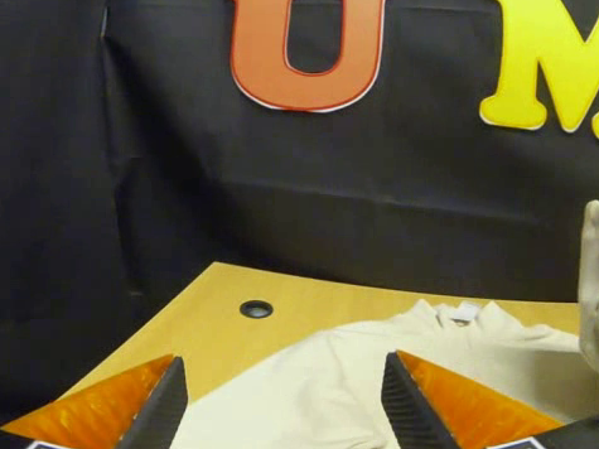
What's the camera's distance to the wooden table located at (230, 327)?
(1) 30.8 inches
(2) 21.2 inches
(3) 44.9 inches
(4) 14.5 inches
(2) 21.2 inches
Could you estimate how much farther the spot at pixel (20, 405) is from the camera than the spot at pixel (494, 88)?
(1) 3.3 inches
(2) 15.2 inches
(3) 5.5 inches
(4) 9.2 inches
(3) 5.5 inches
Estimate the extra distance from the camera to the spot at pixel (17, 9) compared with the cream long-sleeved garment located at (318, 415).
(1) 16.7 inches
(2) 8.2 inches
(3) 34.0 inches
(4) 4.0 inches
(4) 4.0 inches
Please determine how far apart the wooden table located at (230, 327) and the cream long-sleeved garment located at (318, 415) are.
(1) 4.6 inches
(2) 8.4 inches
(2) 8.4 inches
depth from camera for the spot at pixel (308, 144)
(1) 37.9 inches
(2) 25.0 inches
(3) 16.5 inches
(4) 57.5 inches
(2) 25.0 inches
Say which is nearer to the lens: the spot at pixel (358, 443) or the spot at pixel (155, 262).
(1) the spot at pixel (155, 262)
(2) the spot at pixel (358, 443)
(2) the spot at pixel (358, 443)
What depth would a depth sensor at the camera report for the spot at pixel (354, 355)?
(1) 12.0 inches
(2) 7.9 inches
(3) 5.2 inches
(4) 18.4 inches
(4) 18.4 inches
